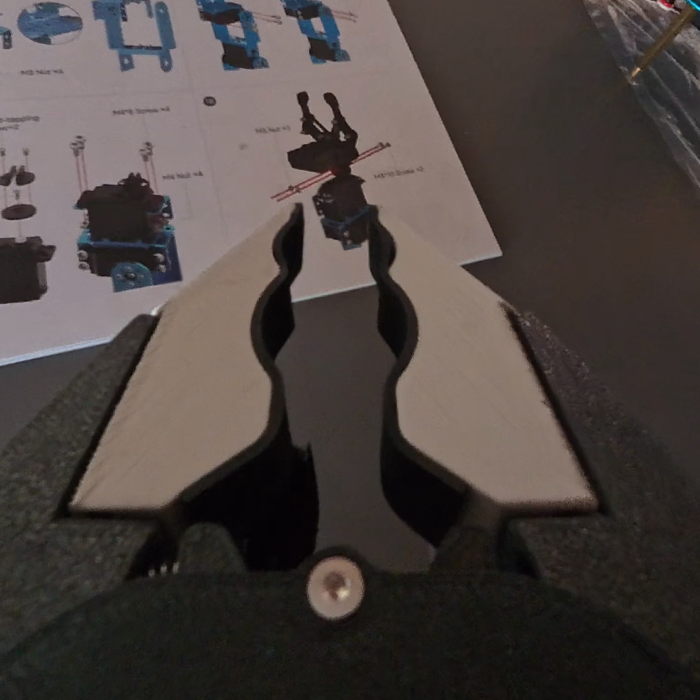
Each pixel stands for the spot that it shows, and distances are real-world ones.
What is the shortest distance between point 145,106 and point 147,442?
170 millimetres

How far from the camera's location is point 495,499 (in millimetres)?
68

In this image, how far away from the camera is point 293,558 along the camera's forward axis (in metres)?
0.16

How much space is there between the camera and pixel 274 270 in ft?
0.34

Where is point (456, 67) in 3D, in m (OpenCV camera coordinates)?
(0.052, -0.139, 0.228)

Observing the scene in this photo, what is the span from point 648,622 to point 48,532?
0.07 metres

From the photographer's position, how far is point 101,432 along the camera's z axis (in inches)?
2.93

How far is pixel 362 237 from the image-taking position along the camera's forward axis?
195 millimetres

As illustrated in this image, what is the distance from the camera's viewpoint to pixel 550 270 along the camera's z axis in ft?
0.68

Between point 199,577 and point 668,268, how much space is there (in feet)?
0.75

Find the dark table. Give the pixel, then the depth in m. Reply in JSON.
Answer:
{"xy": [621, 342], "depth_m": 0.204}

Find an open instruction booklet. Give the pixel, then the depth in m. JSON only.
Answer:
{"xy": [106, 60], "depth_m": 0.191}

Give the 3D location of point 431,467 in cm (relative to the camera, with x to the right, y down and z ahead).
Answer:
(1.1, 1.5, 7.2)

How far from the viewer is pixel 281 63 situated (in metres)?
0.21

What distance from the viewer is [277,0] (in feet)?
0.71
